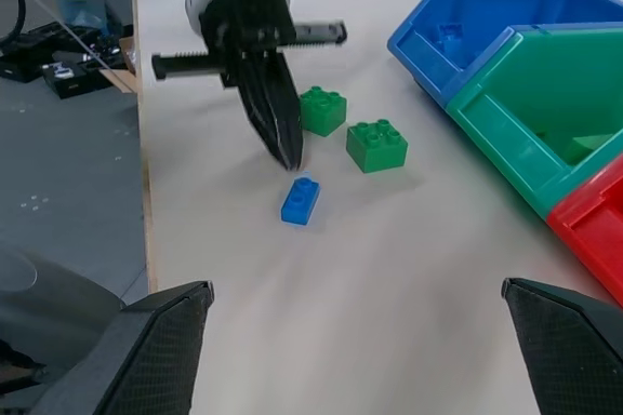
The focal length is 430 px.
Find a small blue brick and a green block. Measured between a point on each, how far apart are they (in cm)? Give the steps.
Small blue brick: pixel (301, 199), depth ≈ 24.9 cm
Green block: pixel (375, 146), depth ≈ 27.9 cm
Offset in the image plane ≈ 6.0 cm
Depth offset = 27.9 − 24.9 = 3.0 cm
Distance = √(offset in the image plane² + depth offset²) = √(6.0² + 3.0²) = 6.7 cm
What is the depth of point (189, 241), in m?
0.23
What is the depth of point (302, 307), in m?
0.21
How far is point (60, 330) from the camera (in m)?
0.38
